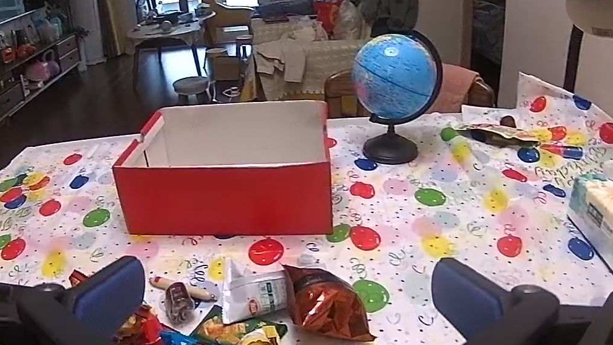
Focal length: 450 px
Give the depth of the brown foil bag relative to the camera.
38.2 cm from the camera.
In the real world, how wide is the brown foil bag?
It's about 7.1 cm across.
